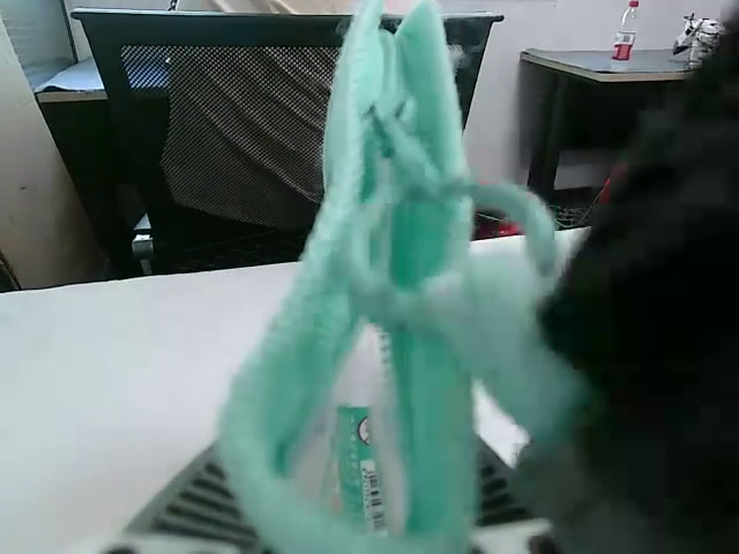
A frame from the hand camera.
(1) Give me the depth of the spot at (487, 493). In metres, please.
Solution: 0.106 metres
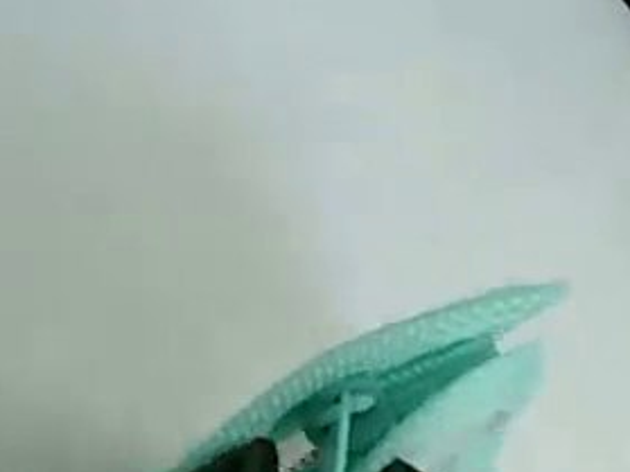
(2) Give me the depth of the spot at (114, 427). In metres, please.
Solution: 0.358 metres
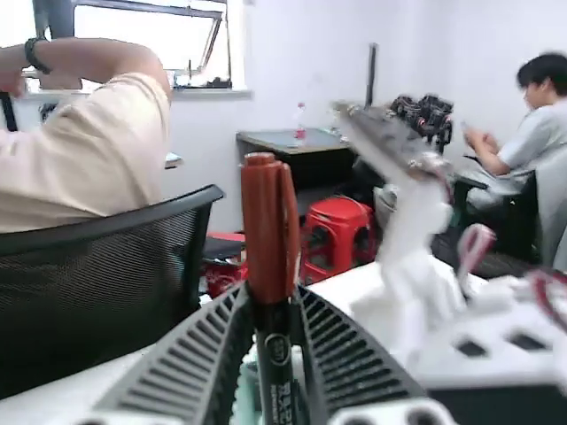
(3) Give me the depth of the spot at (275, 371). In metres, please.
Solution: 0.126 metres
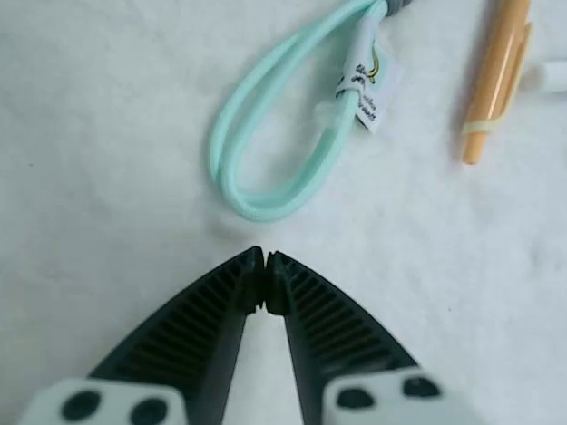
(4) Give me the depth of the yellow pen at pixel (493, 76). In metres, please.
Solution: 0.167 metres
